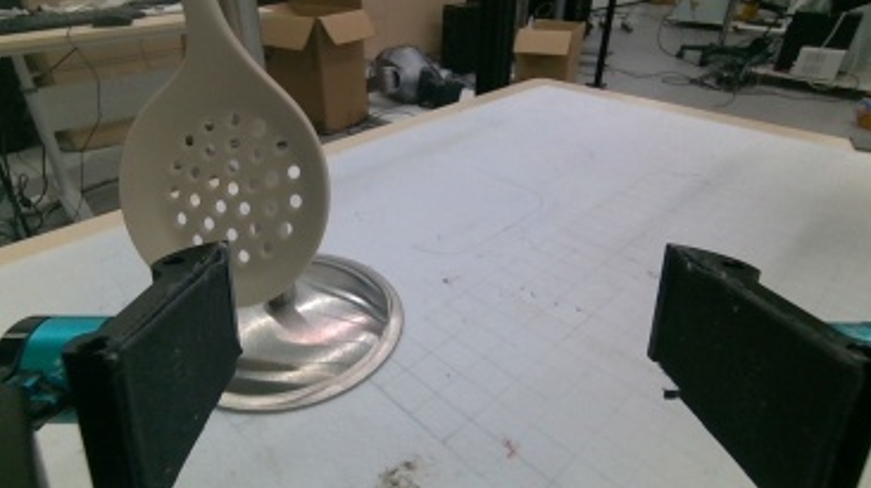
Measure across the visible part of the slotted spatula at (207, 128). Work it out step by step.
Actual span ≈ 7.9 cm
Opposite edges: (142, 113), (323, 157)
Span in pixels = √((323 - 142)² + (157 - 113)²) = 186 px
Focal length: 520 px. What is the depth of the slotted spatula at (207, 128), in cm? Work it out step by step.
Distance = focal length · actual span / span in pixels = 520 · 7.9 / 186 = 22.1 cm
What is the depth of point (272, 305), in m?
0.315
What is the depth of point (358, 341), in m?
0.305
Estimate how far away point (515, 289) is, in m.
0.351
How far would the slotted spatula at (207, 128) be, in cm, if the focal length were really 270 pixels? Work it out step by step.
Distance = focal length · actual span / span in pixels = 270 · 7.9 / 186 = 11.5 cm
